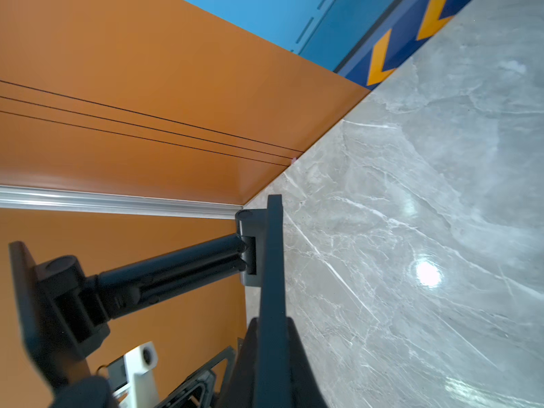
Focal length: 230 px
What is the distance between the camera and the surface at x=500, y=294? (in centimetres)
22.5 centimetres

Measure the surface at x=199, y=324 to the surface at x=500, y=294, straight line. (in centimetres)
72.2 centimetres

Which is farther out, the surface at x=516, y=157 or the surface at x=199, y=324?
the surface at x=199, y=324

